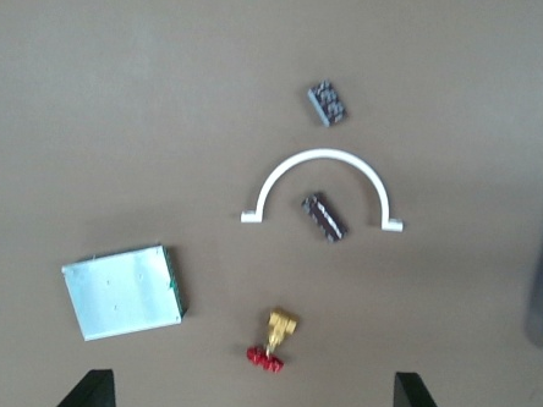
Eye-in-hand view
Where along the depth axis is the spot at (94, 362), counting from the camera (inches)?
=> About 25.4 in.
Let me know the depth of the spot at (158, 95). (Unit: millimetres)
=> About 584 mm.
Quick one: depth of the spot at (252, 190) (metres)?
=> About 0.598 m.
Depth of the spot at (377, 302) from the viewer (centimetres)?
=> About 61.4 cm.
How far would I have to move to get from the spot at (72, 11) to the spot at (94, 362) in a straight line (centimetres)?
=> About 45.1 cm.
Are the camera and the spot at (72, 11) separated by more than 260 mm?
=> Yes.
